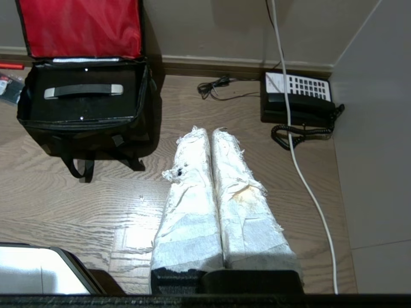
Query: What's the camera's distance to the bag at pixel column 90, row 132? Reply in plain English.
Result: The camera is 25.4 in from the bag at pixel column 90, row 132.
Query: distance from camera to the point at column 270, row 150? Reply in plain English.
Result: 32.8 in, roughly.
Query: Give me the depth of the point at column 47, row 121. Reply in plain English.
Result: Approximately 25.5 in.
Query: Please tell me the depth of the point at column 339, row 79 as seen from the camera. Reply in plain English.
Result: Estimated at 33.2 in.
Query: The bag at pixel column 90, row 132 to the point at column 339, row 79, how far? Reply in plain English.
Result: About 28.2 in apart.
Query: does the point at column 48, row 213 exceed 50 in in distance from the camera
Reply YES or NO.
Result: NO.
